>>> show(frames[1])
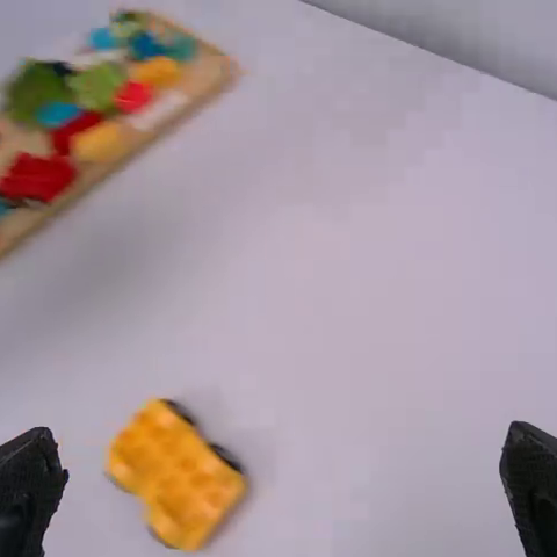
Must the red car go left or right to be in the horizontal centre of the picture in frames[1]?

right

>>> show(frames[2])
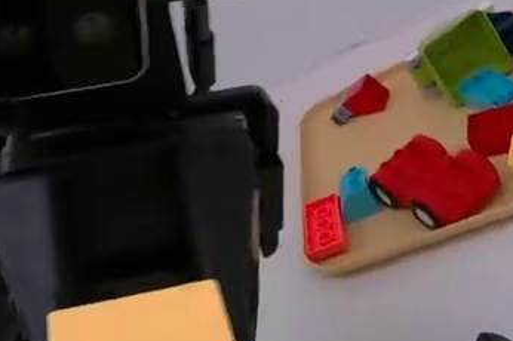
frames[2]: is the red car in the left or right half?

right

